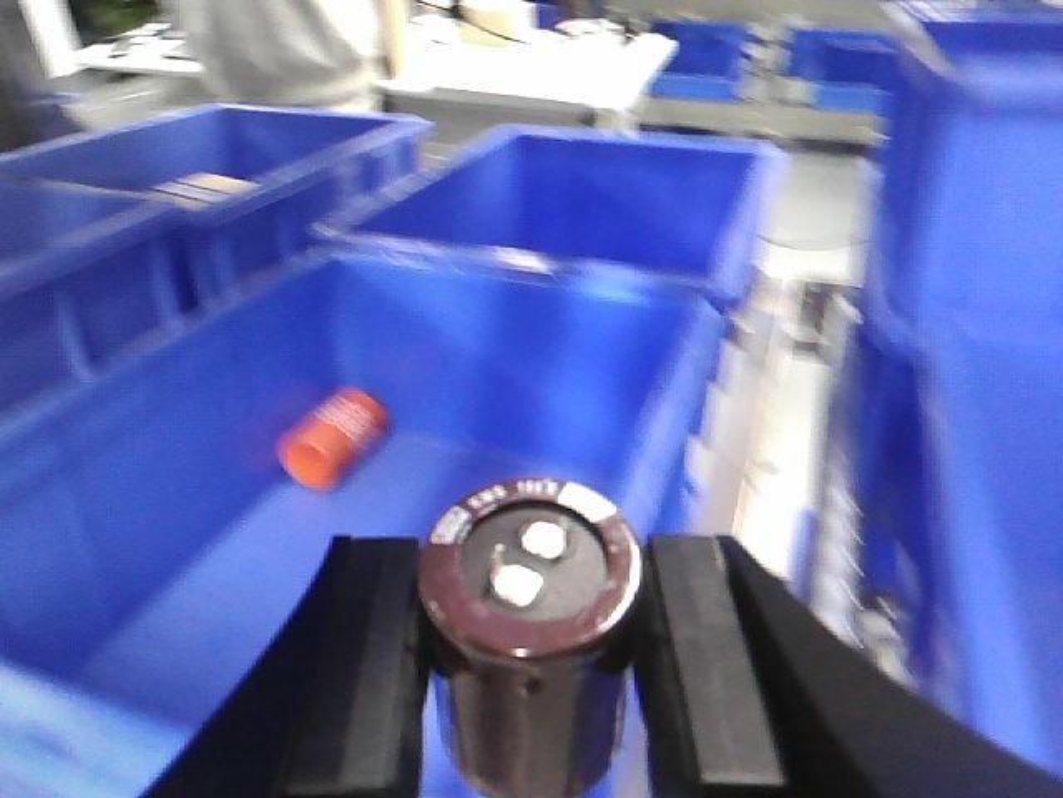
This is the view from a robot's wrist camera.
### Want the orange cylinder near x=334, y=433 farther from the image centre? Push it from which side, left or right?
right

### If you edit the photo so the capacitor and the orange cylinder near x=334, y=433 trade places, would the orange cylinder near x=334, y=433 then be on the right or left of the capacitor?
right

